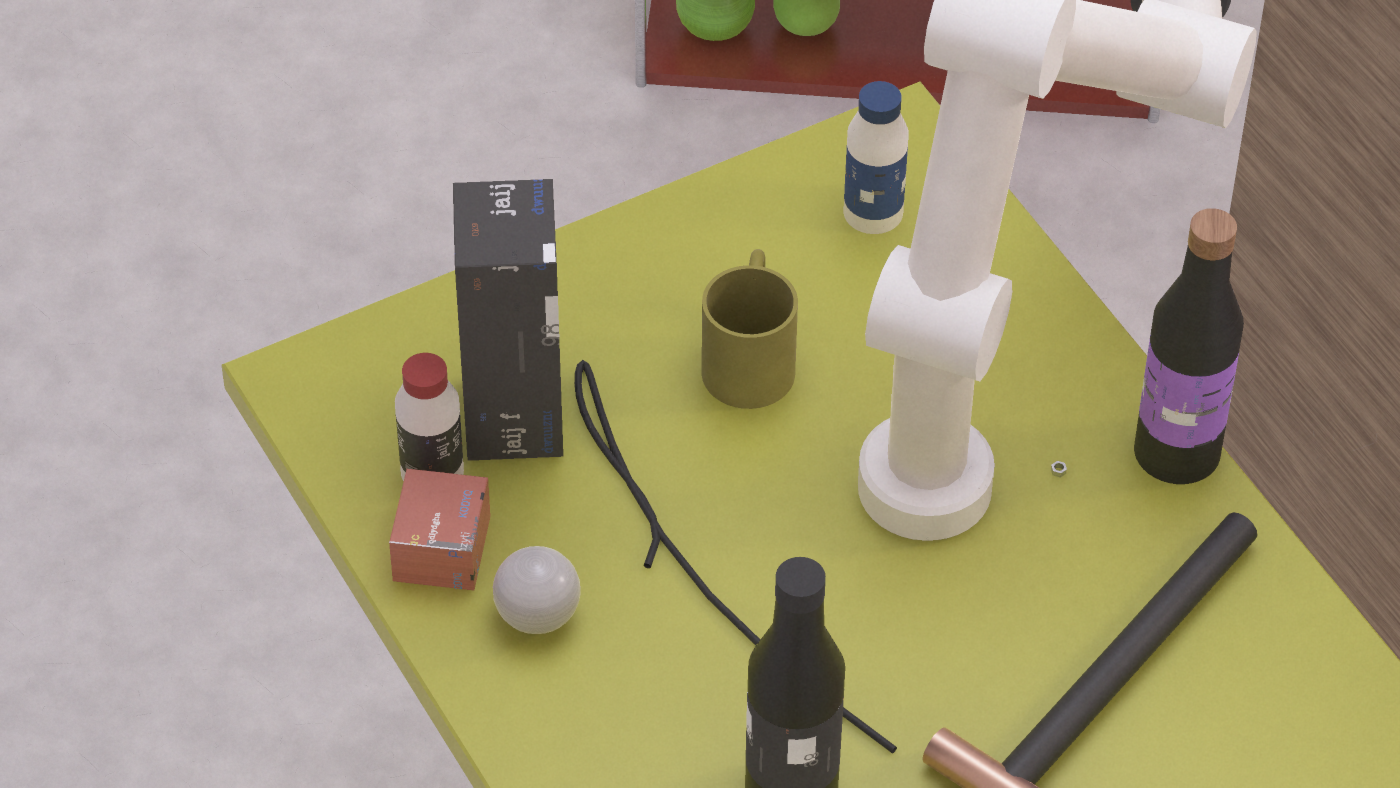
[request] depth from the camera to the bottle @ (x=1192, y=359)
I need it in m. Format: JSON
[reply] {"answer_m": 2.52}
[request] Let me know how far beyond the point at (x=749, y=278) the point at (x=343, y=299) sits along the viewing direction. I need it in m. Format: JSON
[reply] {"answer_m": 1.15}
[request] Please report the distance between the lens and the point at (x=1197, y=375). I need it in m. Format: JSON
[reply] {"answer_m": 2.54}
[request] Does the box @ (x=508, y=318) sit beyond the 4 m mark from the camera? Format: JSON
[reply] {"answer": false}
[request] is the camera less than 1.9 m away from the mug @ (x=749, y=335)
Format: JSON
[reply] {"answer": false}
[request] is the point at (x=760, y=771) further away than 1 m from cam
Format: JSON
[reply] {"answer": true}
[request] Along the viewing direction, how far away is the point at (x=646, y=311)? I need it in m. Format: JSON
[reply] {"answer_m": 2.72}
